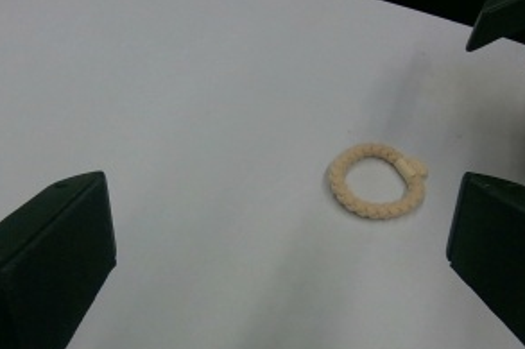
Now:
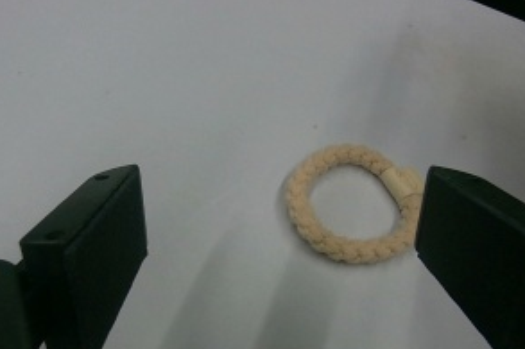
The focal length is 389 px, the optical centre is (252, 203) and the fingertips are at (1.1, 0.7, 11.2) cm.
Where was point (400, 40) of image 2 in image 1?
[413, 64]
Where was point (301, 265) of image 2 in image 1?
[339, 219]
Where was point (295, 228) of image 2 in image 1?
[335, 196]
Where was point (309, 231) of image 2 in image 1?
[344, 198]
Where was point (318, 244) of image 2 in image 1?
[350, 205]
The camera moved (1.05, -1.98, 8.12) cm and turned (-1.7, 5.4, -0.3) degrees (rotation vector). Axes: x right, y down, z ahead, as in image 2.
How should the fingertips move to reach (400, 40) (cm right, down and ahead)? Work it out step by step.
In image 1: (413, 64)
Lens distortion: small
With the camera's turn undone = (413, 64) rotated by (1.7, -5.4, 0.3) degrees = (374, 57)
Shift in x = 374 - 400 = -26 px
Pixels from centre = 374 - 252 = 122 px
Depth = (focal length × move right - pixels from centre × move ahead) / shift = (389 × 1.05 - 122 × 8.12) / (-26) = (408.45 - 990.64) / (-26) = -582.19 / (-26) = 22.4 cm
Right of the camera = (x - centre x) × depth / focal length = (400 - 252) × 22.4 / 389 = 8.5 cm
Down from the camera = (y - centre y) × depth / focal length = (40 - 203) × 22.4 / 389 = -9.4 cm
From the fingertips = (right, down, depth) - fingertips = (8.5, -9.4, 22.4) - (1.1, 0.7, 11.2) = (7.4, -10.1, 11.2) cm
Between the fingers? no
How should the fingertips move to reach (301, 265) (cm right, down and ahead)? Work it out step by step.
In image 1: (339, 219)
Lens distortion: small
With the camera's turn undone = (339, 219) rotated by (1.7, -5.4, 0.3) degrees = (301, 208)
Shift in y = 208 - 265 = -57 px
Pixels from centre = 208 - 203 = 5 px
Depth = (focal length × move down - pixels from centre × move ahead) / shift = (389 × (-1.98) - 5 × 8.12) / (-57) = (-770.22 - 40.6) / (-57) = -810.82 / (-57) = 14.2 cm
Right of the camera = (x - centre x) × depth / focal length = (301 - 252) × 14.2 / 389 = 1.8 cm
Down from the camera = (y - centre y) × depth / focal length = (265 - 203) × 14.2 / 389 = 2.3 cm
From the fingertips = (right, down, depth) - fingertips = (1.8, 2.3, 14.2) - (1.1, 0.7, 11.2) = (0.7, 1.6, 3.0) cm
Between the fingers? no
